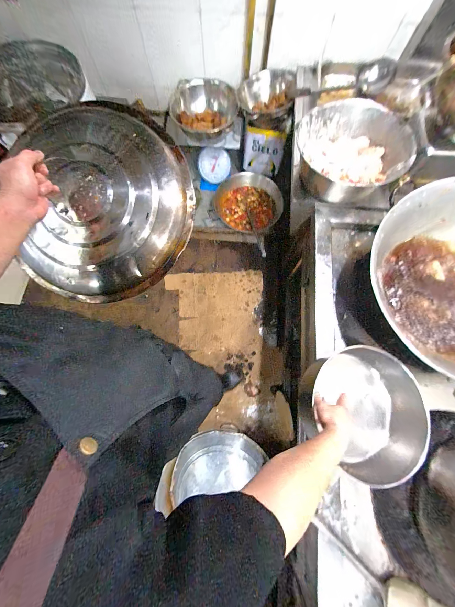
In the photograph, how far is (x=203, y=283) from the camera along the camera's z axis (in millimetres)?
1561

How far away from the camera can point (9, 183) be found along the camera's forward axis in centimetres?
36.4

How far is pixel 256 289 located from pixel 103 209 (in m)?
1.16

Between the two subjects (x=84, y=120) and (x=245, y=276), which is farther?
(x=245, y=276)

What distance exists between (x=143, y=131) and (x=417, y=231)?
83.8 cm

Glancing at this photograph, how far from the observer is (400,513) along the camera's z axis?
538mm

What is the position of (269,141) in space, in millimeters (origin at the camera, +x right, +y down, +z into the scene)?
(250, -956, 1318)

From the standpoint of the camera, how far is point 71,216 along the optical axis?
50.4cm

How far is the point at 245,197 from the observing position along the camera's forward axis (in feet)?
4.94

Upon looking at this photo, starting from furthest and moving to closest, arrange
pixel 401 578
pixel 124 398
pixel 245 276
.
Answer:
1. pixel 245 276
2. pixel 401 578
3. pixel 124 398

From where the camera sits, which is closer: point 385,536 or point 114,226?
point 114,226

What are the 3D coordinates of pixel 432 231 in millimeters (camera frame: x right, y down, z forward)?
(651, -229, 707)

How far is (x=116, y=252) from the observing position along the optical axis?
515mm

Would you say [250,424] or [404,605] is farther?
[250,424]

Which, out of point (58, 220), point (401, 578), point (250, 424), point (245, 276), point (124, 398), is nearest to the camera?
point (124, 398)

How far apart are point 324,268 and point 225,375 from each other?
2.918 feet

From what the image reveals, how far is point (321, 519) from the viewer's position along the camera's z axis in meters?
0.56

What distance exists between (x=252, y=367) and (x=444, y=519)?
0.97 metres

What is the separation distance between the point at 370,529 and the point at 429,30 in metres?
1.95

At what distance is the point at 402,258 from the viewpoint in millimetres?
710

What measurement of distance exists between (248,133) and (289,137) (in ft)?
0.76

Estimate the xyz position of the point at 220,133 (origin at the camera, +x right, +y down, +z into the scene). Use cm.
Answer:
(-3.8, -96.6, 127.2)

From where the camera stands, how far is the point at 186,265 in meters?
1.63
